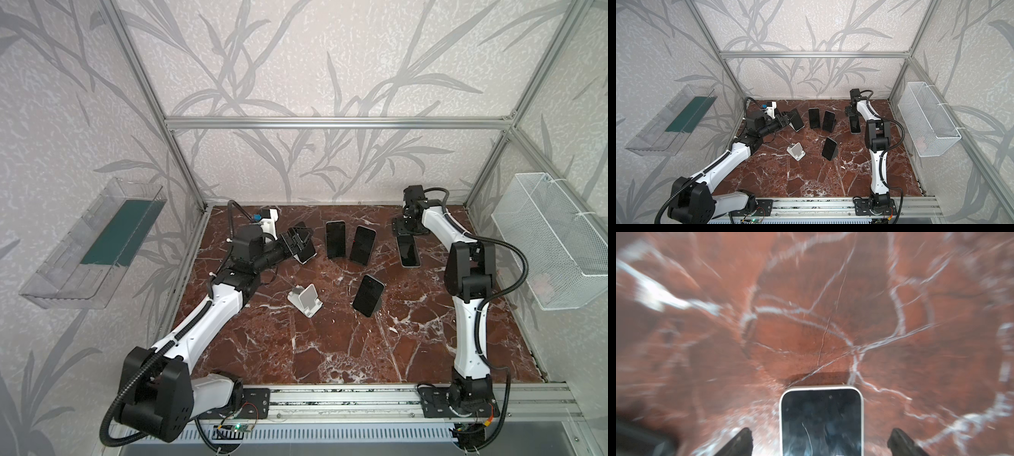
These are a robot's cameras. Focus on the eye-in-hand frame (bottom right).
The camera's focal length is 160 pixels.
remaining stroke from fingertips to the phone located at (821,434) - 0.028 metres.
side shift to align with the phone located at (821,434) - 0.004 metres right.
